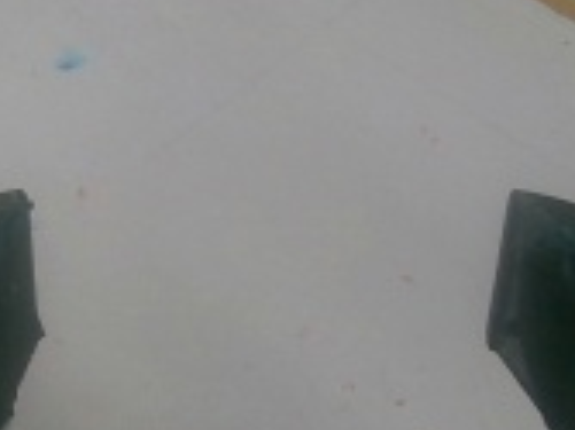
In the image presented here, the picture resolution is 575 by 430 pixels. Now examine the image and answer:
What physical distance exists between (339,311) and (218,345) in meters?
0.041

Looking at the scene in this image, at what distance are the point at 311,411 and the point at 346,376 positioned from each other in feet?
0.053

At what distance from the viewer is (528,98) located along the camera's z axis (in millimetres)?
350

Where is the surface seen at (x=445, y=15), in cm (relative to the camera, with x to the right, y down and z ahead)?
(7.6, -9.8, 37.9)

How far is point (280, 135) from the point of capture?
0.261m

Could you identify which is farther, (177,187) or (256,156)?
(256,156)

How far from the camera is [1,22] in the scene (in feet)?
0.809

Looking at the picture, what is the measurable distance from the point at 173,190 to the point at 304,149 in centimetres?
5.7

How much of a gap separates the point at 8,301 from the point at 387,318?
154 mm

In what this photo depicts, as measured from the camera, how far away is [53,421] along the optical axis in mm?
160

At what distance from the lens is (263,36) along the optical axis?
0.991 ft

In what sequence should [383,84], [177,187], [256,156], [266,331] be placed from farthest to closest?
[383,84]
[256,156]
[177,187]
[266,331]

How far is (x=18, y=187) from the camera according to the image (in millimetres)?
201

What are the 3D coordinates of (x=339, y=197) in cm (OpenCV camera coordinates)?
(1.6, -0.6, 25.1)

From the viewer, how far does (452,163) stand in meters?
0.291

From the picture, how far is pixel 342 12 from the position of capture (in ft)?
1.121

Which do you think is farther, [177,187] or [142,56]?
[142,56]

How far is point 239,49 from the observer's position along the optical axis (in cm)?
28.9

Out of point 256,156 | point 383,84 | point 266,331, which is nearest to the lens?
point 266,331

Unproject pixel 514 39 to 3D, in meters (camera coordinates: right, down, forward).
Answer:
(0.111, -0.087, 0.386)

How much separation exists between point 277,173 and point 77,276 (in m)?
0.083

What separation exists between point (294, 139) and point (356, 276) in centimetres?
6.0

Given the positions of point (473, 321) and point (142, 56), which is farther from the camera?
point (142, 56)
